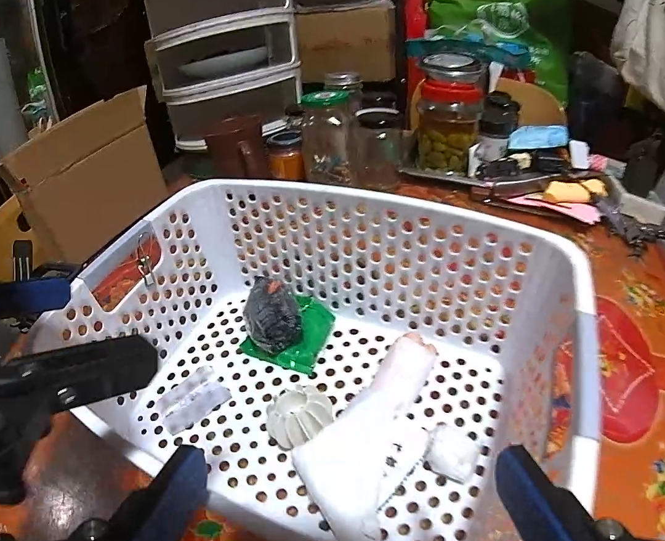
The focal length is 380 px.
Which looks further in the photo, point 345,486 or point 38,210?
point 38,210

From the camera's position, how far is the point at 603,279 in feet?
1.153

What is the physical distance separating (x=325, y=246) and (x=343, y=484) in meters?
0.178

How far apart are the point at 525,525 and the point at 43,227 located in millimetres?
566

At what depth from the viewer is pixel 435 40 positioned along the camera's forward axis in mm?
808

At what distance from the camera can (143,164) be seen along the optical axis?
516 mm

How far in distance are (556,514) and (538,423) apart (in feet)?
0.380

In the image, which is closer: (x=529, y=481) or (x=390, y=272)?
(x=529, y=481)

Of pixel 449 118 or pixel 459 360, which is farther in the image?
pixel 449 118

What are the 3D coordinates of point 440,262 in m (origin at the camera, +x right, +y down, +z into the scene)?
(0.075, -0.007, 0.258)

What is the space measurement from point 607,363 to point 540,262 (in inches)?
5.89

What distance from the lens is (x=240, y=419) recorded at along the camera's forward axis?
250mm

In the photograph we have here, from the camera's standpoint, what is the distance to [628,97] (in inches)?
27.45

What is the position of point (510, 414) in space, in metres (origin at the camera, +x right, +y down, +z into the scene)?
(0.122, 0.095, 0.225)

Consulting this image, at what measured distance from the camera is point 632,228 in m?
0.405

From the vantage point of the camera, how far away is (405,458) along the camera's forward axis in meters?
0.199

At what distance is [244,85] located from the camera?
518 millimetres

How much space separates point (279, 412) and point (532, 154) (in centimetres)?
49.2

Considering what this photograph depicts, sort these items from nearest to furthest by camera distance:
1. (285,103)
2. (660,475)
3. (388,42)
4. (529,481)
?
(529,481) → (660,475) → (285,103) → (388,42)

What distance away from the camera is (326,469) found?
0.188 meters

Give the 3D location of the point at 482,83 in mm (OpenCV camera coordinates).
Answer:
(210, -284, 478)

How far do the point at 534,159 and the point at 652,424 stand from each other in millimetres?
392

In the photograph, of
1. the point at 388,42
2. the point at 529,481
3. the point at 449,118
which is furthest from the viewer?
the point at 388,42
